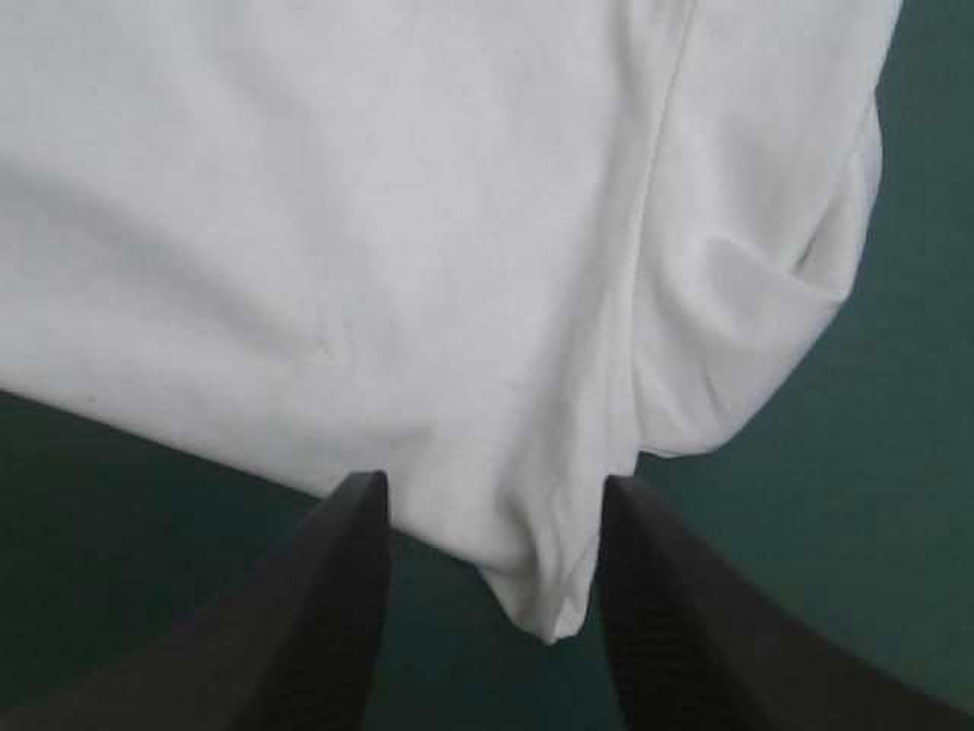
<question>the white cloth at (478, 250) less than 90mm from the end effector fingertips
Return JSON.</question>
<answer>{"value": false}</answer>
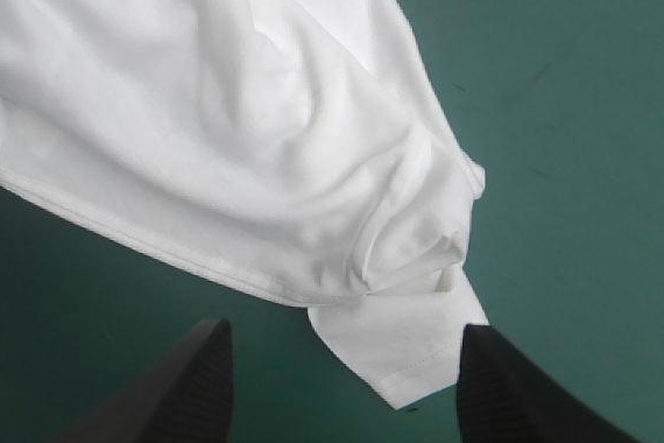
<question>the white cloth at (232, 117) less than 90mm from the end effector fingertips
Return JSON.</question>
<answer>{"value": false}</answer>
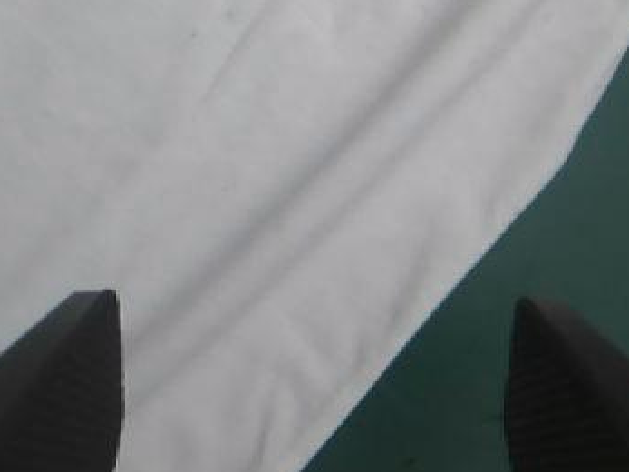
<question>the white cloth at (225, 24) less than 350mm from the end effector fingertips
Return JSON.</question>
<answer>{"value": true}</answer>
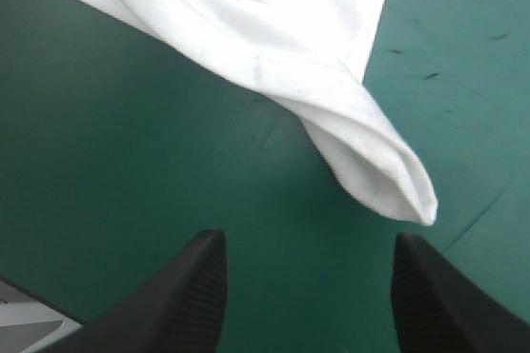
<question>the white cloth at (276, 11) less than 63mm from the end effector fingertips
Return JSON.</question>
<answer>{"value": false}</answer>
